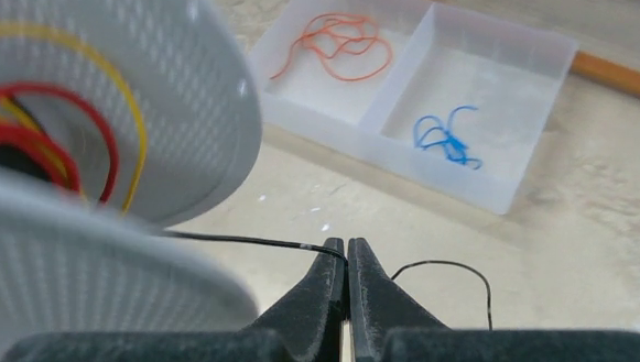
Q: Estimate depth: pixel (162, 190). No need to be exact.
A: Roughly 15cm.
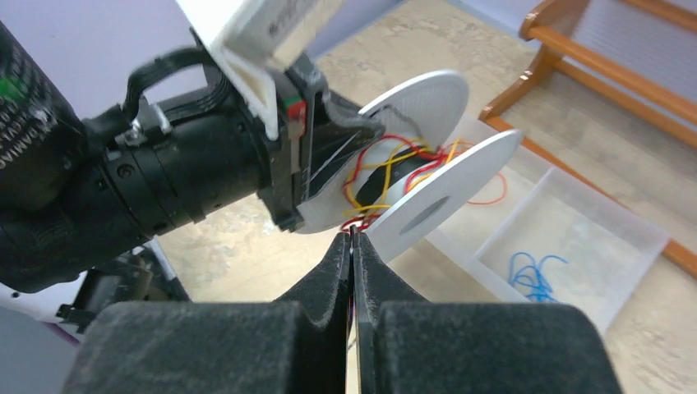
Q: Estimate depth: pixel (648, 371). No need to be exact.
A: Roughly 39cm.
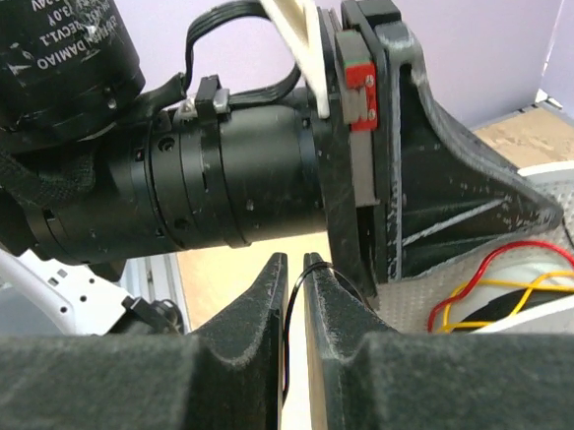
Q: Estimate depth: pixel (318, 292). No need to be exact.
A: Roughly 10cm.
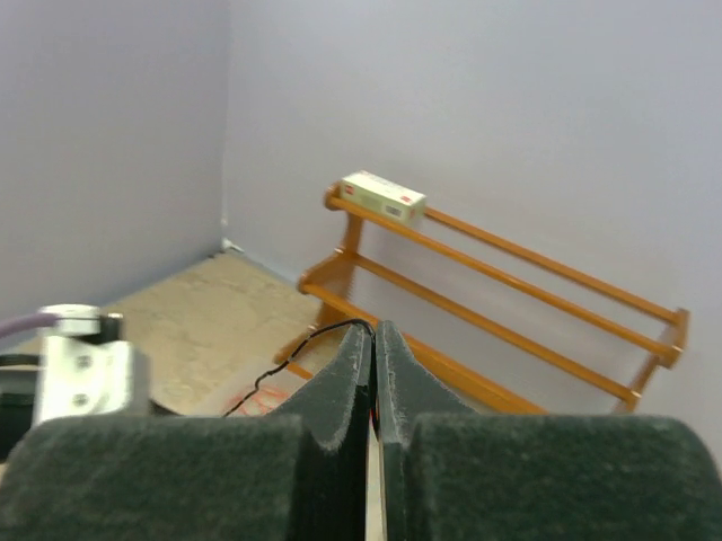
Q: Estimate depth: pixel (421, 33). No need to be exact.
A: Roughly 70cm.
